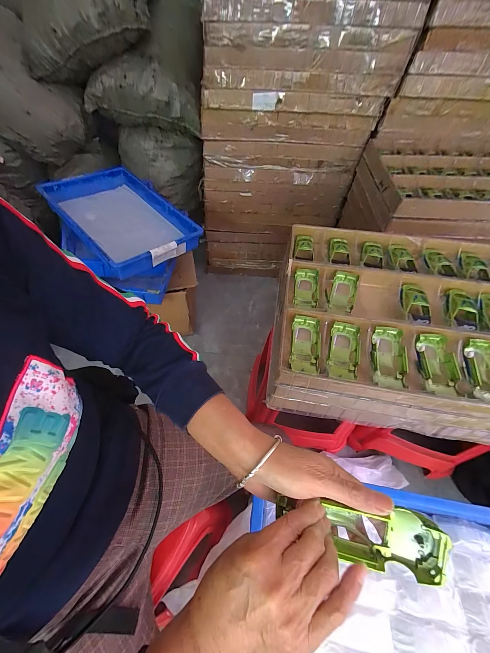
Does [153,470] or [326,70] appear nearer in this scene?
[153,470]

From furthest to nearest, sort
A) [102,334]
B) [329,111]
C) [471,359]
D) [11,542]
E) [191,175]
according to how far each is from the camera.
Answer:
[191,175] > [329,111] > [471,359] > [102,334] > [11,542]

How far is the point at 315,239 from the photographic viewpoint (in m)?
0.744

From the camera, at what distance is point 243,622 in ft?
0.522

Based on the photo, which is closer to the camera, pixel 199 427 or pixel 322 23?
pixel 199 427

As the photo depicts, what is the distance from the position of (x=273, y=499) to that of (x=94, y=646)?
0.306m

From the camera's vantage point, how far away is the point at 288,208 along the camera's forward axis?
1318mm

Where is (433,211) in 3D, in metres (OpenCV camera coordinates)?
(0.540, -0.321, 0.833)

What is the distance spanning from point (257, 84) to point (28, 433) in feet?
3.992

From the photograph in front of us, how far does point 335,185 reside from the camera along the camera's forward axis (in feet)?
4.015

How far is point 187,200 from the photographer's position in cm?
146.7

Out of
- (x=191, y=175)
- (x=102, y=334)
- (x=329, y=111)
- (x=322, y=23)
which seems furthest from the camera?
(x=191, y=175)

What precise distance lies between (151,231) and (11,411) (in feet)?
3.282

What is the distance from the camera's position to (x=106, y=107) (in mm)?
1259

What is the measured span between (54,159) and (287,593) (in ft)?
5.863

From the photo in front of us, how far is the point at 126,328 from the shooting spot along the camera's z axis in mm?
290

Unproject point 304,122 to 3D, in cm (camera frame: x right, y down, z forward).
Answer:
(21.1, -73.9, 106.8)

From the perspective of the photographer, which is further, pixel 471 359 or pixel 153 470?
pixel 471 359

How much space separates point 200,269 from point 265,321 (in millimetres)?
512

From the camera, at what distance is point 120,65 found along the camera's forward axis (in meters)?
1.150

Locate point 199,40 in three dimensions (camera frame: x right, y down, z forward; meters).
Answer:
(-0.212, -1.237, 1.274)

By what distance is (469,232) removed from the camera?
2.865 feet

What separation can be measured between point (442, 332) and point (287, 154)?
95.4 centimetres
